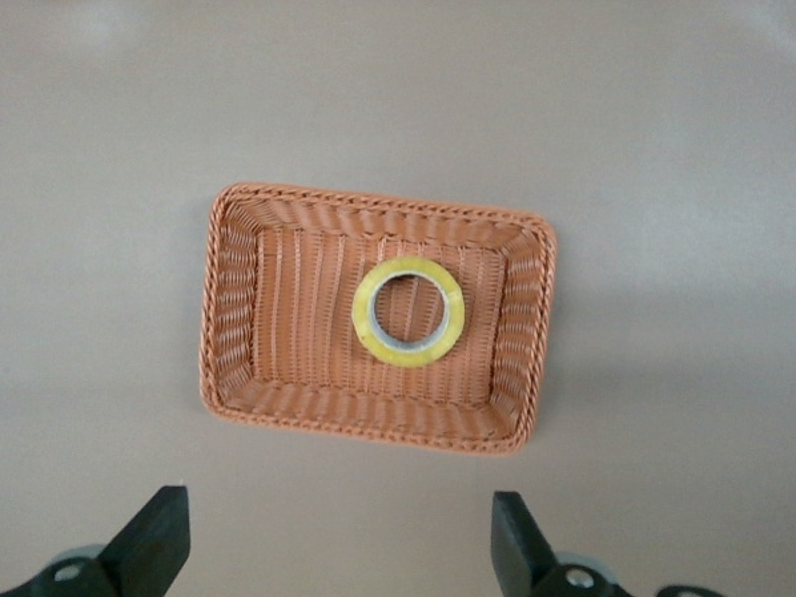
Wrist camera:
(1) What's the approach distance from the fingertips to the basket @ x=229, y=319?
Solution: 388 mm ahead.
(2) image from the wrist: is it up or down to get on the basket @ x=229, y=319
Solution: Up from the camera's view.
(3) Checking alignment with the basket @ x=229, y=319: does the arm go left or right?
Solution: Pretty sure it's left.
